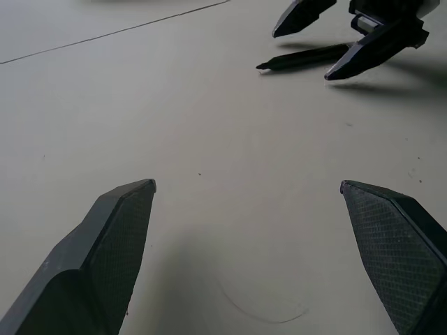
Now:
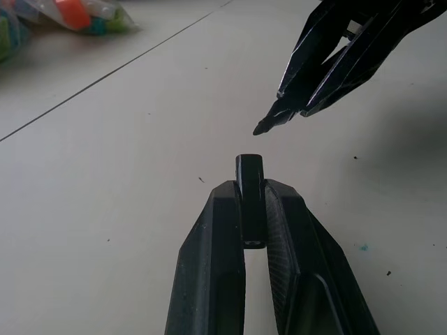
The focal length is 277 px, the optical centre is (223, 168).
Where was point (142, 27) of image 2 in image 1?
out of view
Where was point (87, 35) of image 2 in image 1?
out of view
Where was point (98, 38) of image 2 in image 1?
out of view
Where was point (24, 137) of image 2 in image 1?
[151, 33]
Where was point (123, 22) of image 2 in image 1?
out of view
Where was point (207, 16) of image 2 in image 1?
out of view
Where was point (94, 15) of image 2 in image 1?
out of view
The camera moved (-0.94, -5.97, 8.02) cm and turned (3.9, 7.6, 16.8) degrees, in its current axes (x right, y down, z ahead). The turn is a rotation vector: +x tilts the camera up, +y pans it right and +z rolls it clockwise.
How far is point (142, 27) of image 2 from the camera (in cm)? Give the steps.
Match in image 1: out of view, so can't triangulate
Depth ≈ 29.8 cm
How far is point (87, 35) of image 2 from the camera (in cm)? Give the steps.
Match in image 1: out of view, so can't triangulate
Depth ≈ 28.3 cm
